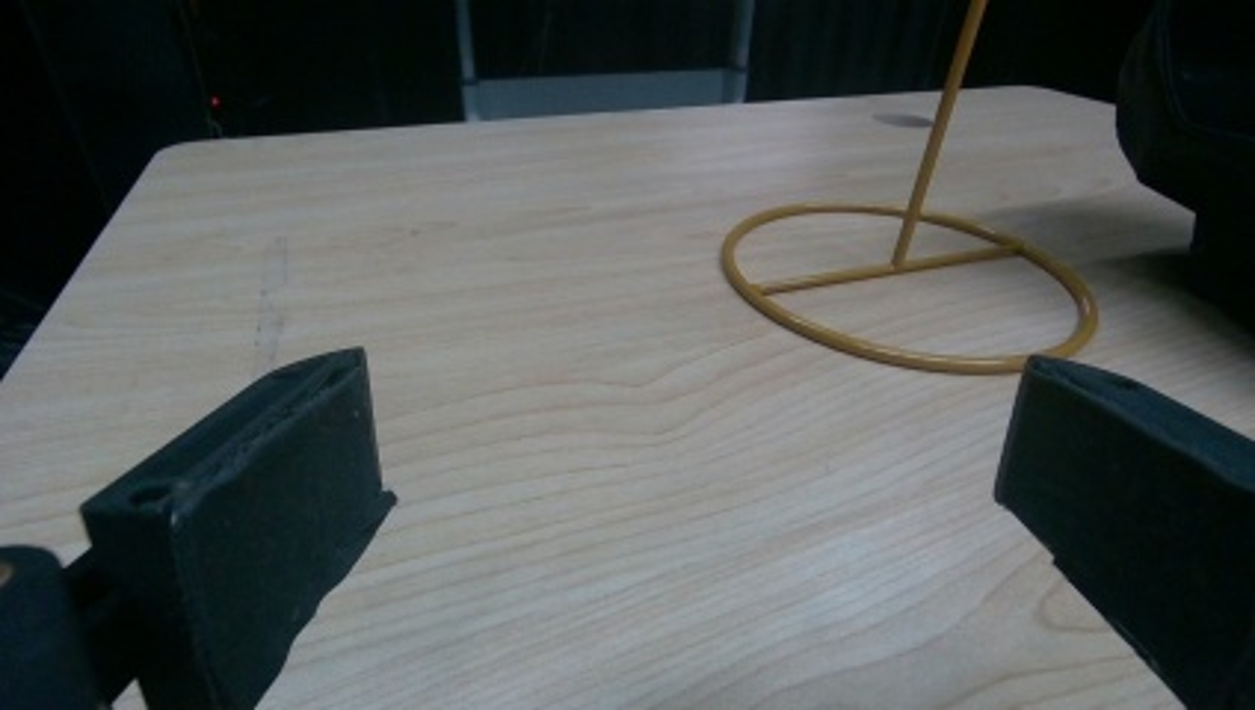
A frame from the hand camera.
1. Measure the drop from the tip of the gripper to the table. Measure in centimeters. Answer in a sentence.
The tool tip's height over the table is 6.2 cm.
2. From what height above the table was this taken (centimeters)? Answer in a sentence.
The camera is 13.2 cm above the table.
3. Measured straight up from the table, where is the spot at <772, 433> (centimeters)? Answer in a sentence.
Measured up from the table, the spot at <772, 433> is at 0.0 cm.
